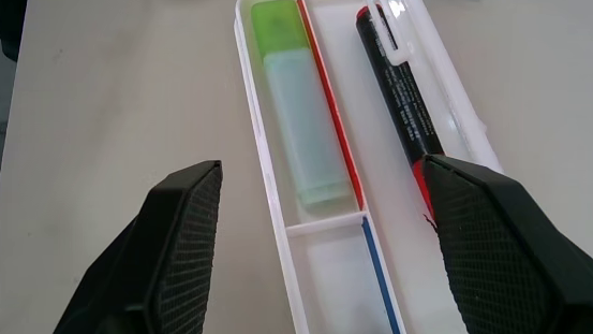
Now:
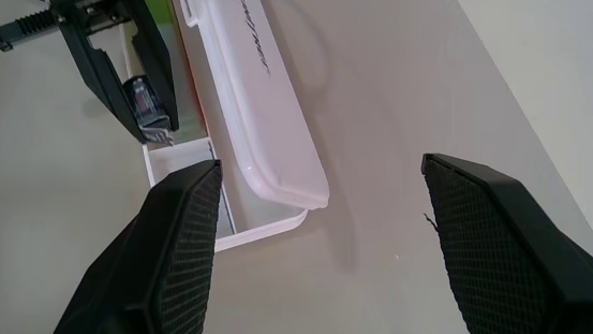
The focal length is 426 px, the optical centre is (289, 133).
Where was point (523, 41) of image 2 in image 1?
out of view
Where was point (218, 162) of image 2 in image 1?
on the gripper
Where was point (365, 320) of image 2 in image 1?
out of view
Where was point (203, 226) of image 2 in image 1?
on the gripper
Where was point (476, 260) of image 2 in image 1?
on the gripper
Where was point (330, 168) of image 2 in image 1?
hidden
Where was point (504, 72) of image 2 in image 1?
out of view
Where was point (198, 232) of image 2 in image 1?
on the gripper
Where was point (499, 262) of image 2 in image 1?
on the gripper
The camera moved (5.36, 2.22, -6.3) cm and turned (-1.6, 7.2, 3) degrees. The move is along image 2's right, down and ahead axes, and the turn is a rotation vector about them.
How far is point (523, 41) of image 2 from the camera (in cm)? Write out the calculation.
Match in image 1: out of view, so can't triangulate
Estimated depth: about 36.3 cm
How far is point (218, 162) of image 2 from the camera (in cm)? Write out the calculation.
Match in image 1: it moves with the camera, so can't triangulate
Estimated depth: about 10.3 cm
